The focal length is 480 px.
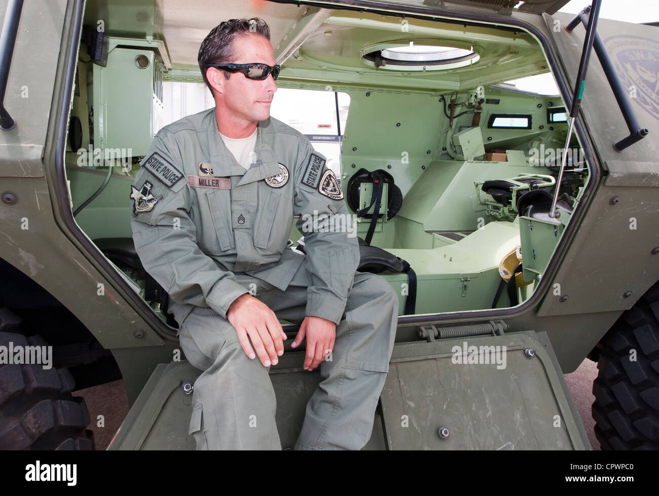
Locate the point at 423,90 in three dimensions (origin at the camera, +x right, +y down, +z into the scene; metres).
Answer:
(0.74, -1.24, 3.80)

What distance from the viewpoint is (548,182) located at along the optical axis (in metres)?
2.93

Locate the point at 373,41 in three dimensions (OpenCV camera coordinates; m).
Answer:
(0.22, -1.03, 2.40)

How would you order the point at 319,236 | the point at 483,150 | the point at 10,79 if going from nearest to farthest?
the point at 10,79 → the point at 319,236 → the point at 483,150

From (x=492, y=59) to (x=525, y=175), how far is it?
3.12ft

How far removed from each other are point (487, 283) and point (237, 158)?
5.21 feet

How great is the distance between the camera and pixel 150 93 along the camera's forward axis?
2.02 metres

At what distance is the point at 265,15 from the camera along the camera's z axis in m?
1.75

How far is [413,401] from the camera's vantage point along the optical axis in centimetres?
168

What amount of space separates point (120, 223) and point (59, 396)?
1.03 m

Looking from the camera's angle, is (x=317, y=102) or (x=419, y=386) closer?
(x=419, y=386)

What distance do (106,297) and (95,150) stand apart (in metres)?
0.84

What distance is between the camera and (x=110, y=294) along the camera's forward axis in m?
1.46

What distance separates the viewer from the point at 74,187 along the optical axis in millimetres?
2141

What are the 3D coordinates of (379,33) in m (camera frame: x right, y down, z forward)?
(0.23, -0.96, 2.17)

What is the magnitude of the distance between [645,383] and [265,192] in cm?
162

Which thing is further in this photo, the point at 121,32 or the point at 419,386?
the point at 121,32

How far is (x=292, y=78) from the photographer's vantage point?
332 cm

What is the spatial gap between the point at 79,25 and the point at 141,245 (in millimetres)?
636

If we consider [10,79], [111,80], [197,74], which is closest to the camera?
[10,79]

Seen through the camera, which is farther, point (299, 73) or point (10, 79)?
point (299, 73)

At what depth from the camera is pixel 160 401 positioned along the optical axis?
5.02 feet

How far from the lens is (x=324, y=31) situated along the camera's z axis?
2158mm
